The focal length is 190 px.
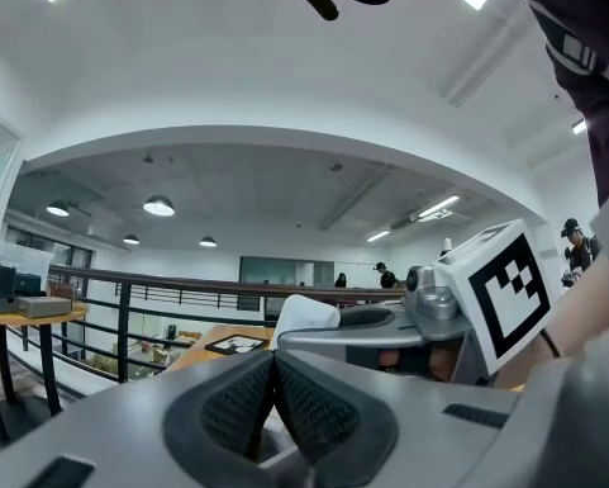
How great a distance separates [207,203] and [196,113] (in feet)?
15.31

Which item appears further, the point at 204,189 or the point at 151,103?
the point at 204,189

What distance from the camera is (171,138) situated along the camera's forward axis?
137.1 cm

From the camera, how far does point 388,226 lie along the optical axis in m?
7.14

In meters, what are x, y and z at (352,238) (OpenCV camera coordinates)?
(2.016, -0.220, 8.024)

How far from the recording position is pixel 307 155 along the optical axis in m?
3.98

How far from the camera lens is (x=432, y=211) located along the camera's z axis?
470.3 centimetres

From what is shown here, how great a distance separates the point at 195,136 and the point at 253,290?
1434 millimetres

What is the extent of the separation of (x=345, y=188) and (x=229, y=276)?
192.88 inches

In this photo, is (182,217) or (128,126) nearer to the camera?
(128,126)

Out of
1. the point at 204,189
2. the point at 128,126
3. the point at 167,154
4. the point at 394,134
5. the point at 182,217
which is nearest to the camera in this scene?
the point at 128,126

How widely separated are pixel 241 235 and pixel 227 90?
5842mm

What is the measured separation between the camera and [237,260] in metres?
6.74

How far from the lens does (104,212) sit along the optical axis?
3.60 metres

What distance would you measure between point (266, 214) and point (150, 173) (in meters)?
3.85

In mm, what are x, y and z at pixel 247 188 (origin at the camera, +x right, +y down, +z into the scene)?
(-1524, -1549, 4990)

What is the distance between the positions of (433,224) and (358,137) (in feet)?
20.86

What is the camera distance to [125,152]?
9.287 ft

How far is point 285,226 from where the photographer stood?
7.43 m

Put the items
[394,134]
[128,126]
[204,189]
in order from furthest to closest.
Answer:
[204,189], [394,134], [128,126]

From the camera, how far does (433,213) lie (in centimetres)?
483.9

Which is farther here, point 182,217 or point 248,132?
point 182,217

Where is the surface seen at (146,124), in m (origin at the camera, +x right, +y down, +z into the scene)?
(-1.347, -1.105, 1.209)
